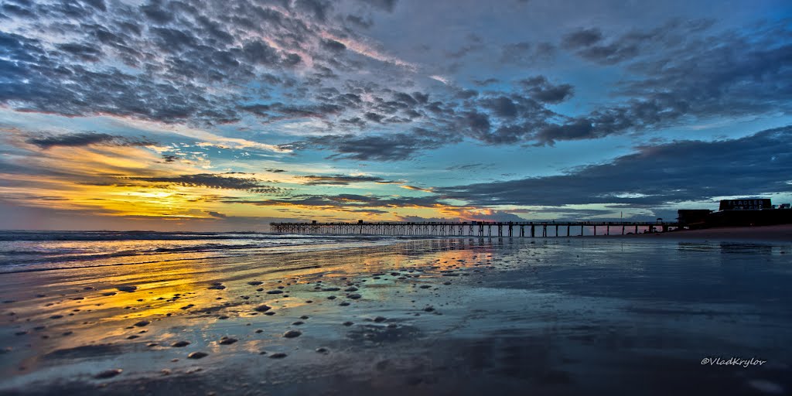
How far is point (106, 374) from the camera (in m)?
3.232
